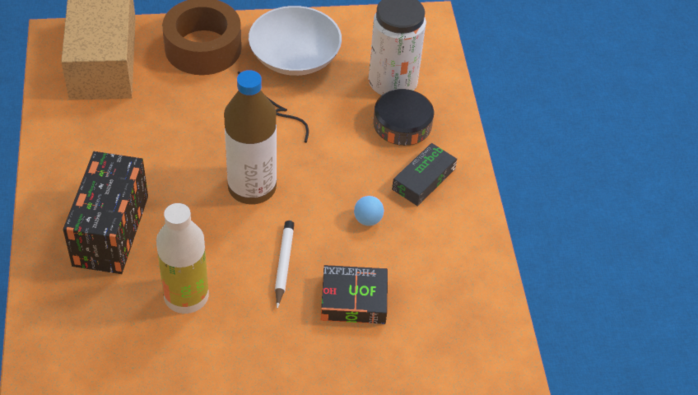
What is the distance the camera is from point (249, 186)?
5.005 feet

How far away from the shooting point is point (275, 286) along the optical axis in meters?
1.464

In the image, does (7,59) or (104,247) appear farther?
(7,59)

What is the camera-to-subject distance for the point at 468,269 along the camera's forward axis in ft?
4.941

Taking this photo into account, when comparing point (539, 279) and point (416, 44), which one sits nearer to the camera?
point (416, 44)

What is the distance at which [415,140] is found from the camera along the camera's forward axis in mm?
1626

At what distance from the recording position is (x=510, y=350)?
1.432 m

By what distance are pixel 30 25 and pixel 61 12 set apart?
1.418m

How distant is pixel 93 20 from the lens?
1.653 meters

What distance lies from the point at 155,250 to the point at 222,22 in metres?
0.409

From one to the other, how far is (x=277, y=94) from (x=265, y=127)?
24.7cm

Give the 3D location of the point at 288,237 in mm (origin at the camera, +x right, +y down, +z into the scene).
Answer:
(-79, 52, 1508)

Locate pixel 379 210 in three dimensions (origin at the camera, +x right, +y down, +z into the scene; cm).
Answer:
(4.0, 1.7, 151.9)

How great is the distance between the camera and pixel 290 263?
149.8 cm

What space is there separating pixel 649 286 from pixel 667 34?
86.4cm

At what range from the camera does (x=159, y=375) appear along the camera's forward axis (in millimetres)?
1386

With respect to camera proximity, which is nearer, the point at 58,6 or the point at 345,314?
the point at 345,314

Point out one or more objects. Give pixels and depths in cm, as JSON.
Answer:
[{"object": "can", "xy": [403, 117], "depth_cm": 162.2}, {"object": "box", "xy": [99, 48], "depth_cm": 161.7}]
